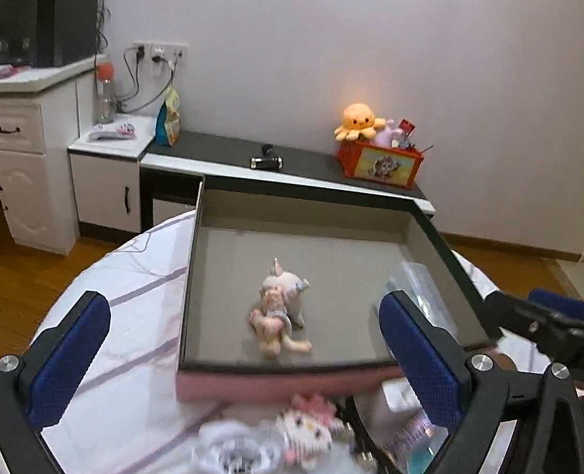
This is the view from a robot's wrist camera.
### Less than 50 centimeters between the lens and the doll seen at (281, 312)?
yes

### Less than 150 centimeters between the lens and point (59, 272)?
yes

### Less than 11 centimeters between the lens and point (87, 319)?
yes

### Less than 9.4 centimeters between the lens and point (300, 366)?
no

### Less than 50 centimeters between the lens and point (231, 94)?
no

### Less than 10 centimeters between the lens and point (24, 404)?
yes

